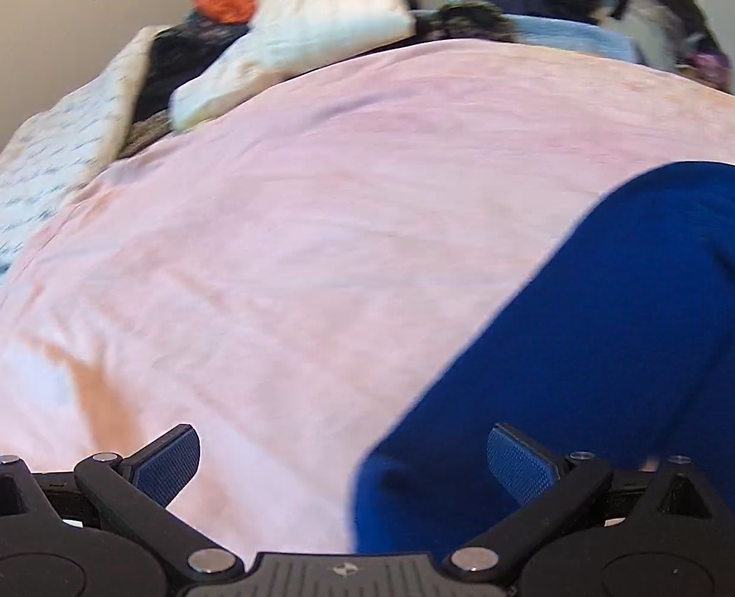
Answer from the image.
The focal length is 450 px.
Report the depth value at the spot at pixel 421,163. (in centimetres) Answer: About 39.5 cm from the camera.
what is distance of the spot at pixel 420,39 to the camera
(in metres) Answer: Somewhere near 0.761 m.
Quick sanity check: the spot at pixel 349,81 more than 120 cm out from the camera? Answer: No.
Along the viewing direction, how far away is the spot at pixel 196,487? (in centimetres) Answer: It's roughly 20.2 cm from the lens.
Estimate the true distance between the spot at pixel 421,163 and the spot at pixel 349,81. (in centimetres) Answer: 28.4 cm
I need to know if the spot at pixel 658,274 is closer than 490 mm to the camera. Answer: Yes.
